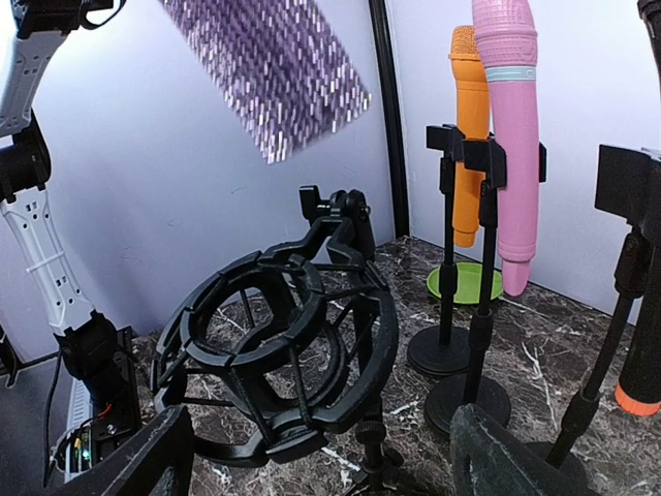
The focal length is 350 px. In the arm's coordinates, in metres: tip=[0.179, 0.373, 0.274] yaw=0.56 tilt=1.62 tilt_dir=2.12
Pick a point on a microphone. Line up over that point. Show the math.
Microphone: at (506, 35)
Spot straight below the gripper: (322, 428)
Offset right in the picture ≈ 0.131 m
Offset up in the picture ≈ 0.145 m
Picture right, in the arm's axes = (cos(yaw), sin(yaw)) = (cos(0.56), sin(0.56)) = (0.847, 0.531)
Picture up, in the arm's axes = (-sin(yaw), cos(yaw)) = (-0.531, 0.847)
Move = offset right * picture right + offset up * picture up = 0.131 * (0.847, 0.531) + 0.145 * (-0.531, 0.847) = (0.034, 0.192) m
Target = tip + move = (0.179, 0.373) + (0.034, 0.192) = (0.213, 0.565) m
Distance to move = sqrt(0.034^2 + 0.192^2) = 0.195 m
Lined up to begin with (within 0.02 m)? 0.195 >= 0.02, so no
